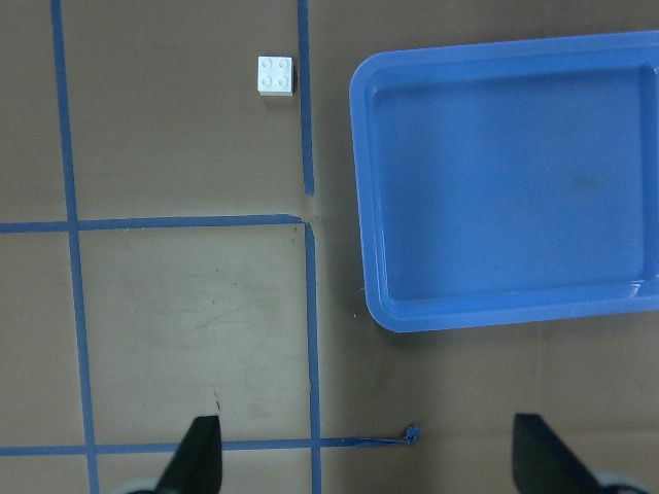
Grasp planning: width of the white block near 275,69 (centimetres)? Around 3.3 cm, I'd say.
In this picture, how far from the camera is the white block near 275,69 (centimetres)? Close to 45.3 cm.
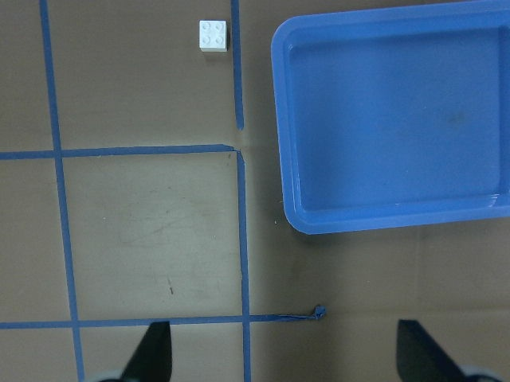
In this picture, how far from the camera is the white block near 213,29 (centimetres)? Close to 44.9 cm.
